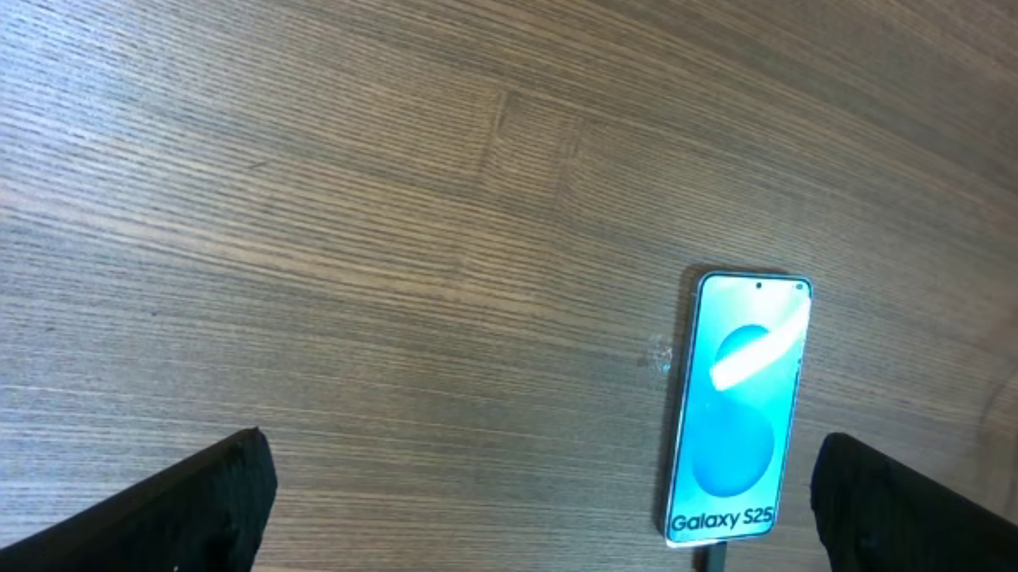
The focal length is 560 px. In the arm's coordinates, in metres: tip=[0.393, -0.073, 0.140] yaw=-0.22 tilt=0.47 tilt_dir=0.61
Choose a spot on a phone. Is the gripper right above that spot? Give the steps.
Phone: pixel (751, 307)
Where the gripper would land: (433, 302)
Gap right in the image ≈ 0.159 m
Gap up in the image ≈ -0.010 m
Image right, in the arm's axes = (cos(yaw), sin(yaw)) = (cos(-0.22), sin(-0.22)) = (0.976, -0.218)
Image up, in the arm's axes = (-sin(yaw), cos(yaw)) = (0.218, 0.976)
Move = gap right × image right + gap up × image up = 0.159 × (0.976, -0.218) + (-0.010) × (0.218, 0.976) = (0.153, -0.044) m
Target = tip + move = (0.393, -0.073) + (0.153, -0.044) = (0.546, -0.117) m
Distance to move = √(0.153² + (-0.044)²) = 0.159 m
Lined up (within 0.02 m)? 0.159 ≥ 0.02, so no
